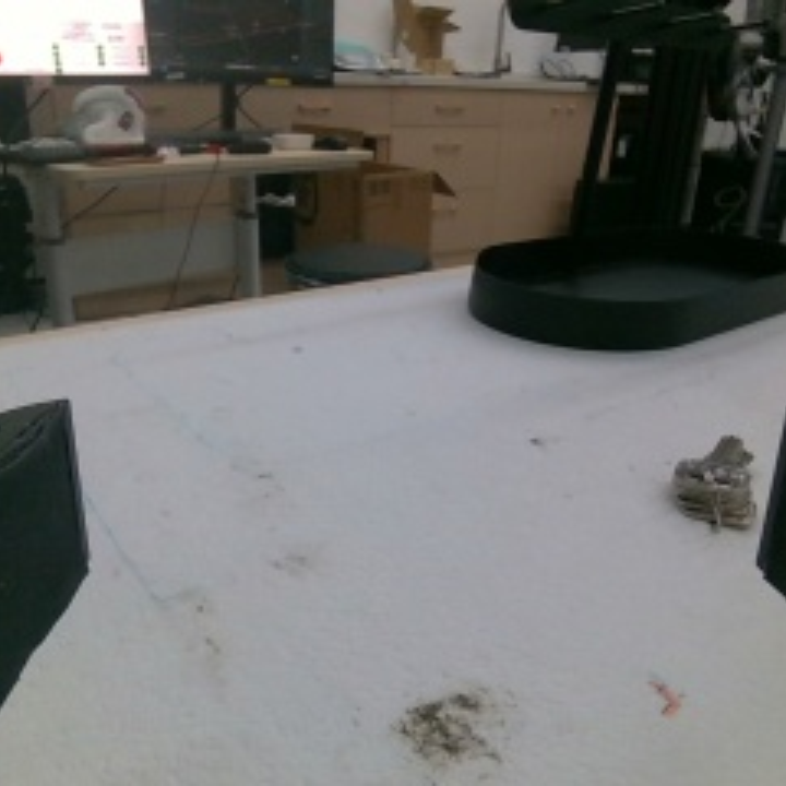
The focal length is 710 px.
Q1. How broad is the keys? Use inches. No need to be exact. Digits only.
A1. 1

